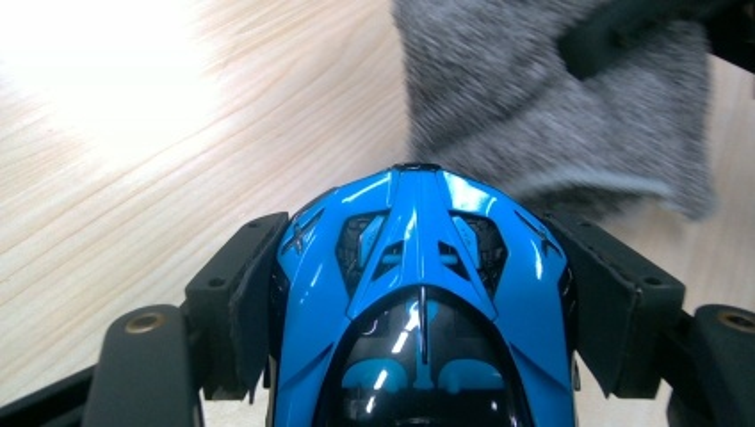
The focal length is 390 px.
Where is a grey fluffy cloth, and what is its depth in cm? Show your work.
Position in the image: (588, 146)
Edges: (410, 109), (706, 109)
Size in the image = 706 - 410 = 296 px
True size ≈ 12.2 cm
Depth = focal length * true size / size in the image = 390 * 12.2 / 296 = 16.1 cm
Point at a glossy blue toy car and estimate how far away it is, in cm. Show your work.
Position in the image: (422, 306)
Edges: (271, 294), (570, 294)
Size in the image = 570 - 271 = 299 px
True size ≈ 5.9 cm
Depth = focal length * true size / size in the image = 390 * 5.9 / 299 = 7.7 cm
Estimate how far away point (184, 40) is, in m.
0.257
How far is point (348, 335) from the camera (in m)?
0.070
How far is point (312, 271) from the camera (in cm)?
7.4
